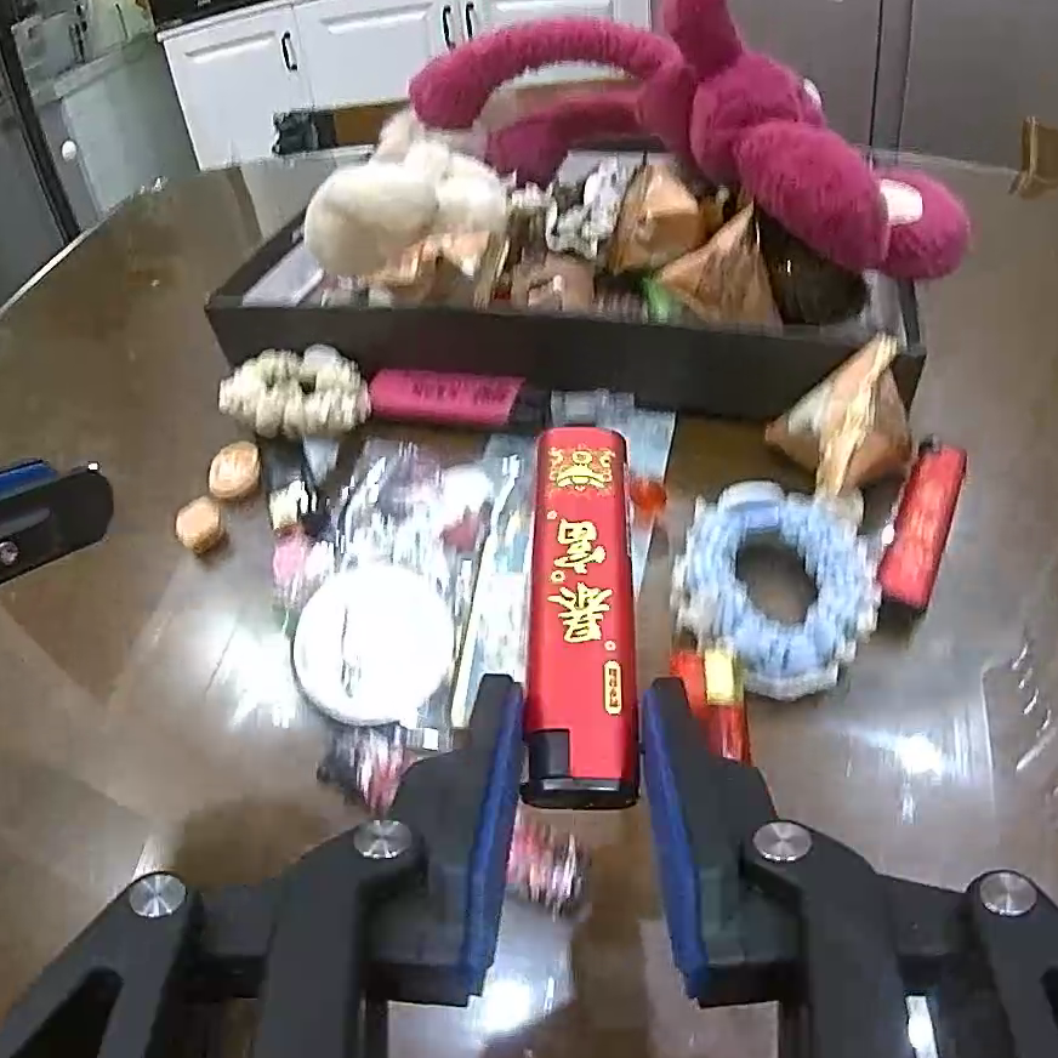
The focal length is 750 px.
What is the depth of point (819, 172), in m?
0.253
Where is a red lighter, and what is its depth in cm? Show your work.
Pixel: (581, 698)
Edges: (530, 616), (632, 616)
Apparent size = 632 - 530 = 102 px
Real size: about 1.8 cm
Distance = focal length * real size / apparent size = 750 * 1.8 / 102 = 13.2 cm
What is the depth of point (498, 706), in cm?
11.1
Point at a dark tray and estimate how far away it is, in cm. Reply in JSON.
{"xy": [744, 375], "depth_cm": 26.9}
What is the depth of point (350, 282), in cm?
34.6
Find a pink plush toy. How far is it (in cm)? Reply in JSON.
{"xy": [716, 101], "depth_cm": 28.2}
